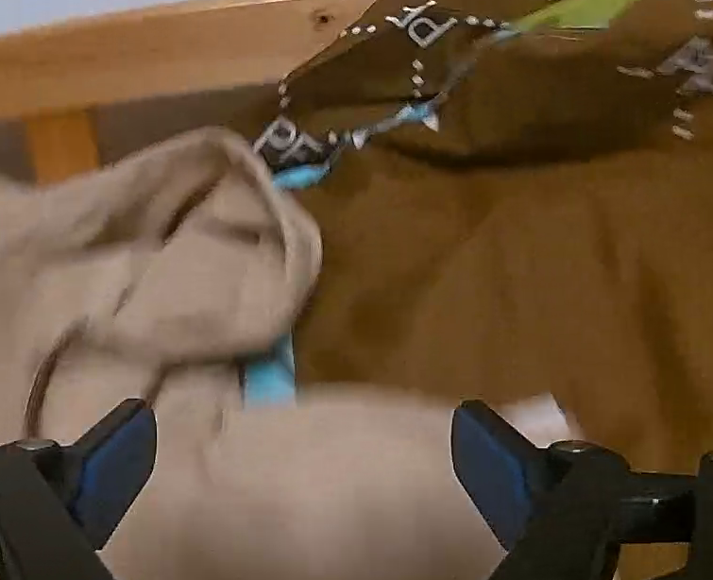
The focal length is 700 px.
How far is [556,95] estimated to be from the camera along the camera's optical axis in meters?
0.319

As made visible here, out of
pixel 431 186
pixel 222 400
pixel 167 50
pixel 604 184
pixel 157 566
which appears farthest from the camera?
pixel 167 50

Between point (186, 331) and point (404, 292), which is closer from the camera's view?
point (186, 331)

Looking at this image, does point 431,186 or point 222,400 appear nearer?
point 222,400

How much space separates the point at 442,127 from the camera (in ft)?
1.194

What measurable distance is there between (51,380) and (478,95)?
24.3cm

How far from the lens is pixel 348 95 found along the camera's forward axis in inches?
15.37

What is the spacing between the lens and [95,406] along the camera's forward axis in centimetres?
27.7

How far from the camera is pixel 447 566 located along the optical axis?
241 millimetres

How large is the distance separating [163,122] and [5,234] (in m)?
0.160

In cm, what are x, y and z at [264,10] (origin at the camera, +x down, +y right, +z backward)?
(-16.4, -5.3, -39.2)

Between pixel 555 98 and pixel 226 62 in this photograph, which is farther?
pixel 226 62

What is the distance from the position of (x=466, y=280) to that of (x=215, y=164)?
127mm

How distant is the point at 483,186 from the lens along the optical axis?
34.7 cm

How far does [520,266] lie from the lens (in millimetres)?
310

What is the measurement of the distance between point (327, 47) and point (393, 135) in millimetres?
74

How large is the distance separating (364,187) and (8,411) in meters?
0.212

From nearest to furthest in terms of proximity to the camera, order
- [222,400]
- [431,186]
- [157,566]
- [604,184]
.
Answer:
1. [157,566]
2. [222,400]
3. [604,184]
4. [431,186]

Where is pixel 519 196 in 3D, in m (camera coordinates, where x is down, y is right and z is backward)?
(-0.044, 0.079, -0.334)

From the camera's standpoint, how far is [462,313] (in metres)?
0.307

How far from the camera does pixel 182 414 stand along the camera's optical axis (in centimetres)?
28.1

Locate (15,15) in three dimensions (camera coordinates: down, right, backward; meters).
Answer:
(-0.198, -0.246, -0.442)

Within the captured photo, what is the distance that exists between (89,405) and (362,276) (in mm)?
140
